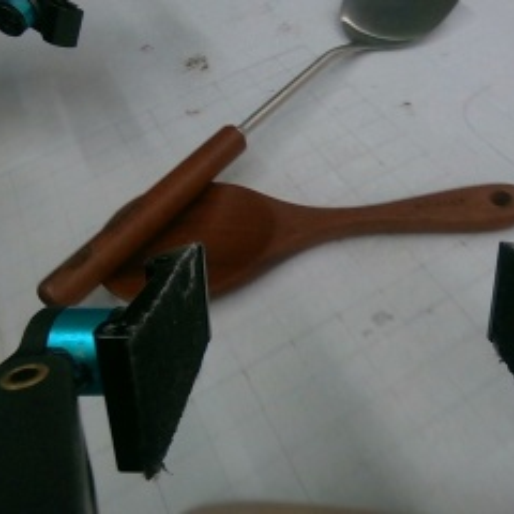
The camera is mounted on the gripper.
<question>Judging by the image, how wide do you think the handle near (142, 219) is?</question>
<answer>Around 0.7 inches, I'd say.</answer>
<question>What's the camera depth reading for the spoon near (386, 24)?</question>
<answer>About 12.7 inches from the camera.</answer>
<question>Which of the thin metal shaft and the handle near (142, 219) is the camera farther from?</question>
<answer>I'd go with the thin metal shaft.</answer>
